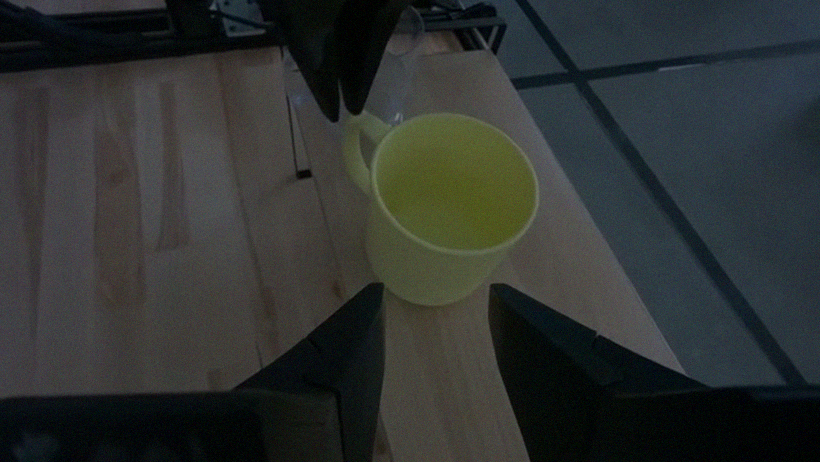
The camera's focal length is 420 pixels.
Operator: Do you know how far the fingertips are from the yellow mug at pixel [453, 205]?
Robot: ~16.7 cm
